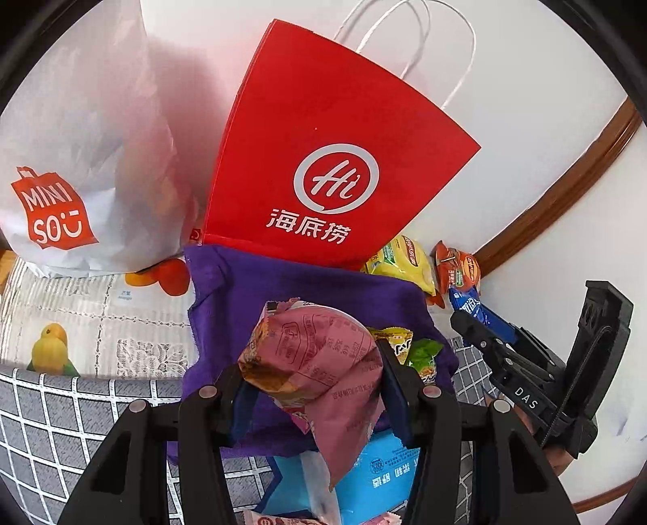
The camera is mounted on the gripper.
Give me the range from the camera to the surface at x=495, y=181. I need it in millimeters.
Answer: 382 mm
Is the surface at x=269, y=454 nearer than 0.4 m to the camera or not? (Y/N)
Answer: Y
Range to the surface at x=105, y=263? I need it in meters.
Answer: 0.184 m
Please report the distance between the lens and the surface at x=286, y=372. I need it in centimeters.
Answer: 8.2 cm
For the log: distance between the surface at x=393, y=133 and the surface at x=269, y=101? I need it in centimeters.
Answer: 10.8 cm
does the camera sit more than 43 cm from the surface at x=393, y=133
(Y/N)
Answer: N
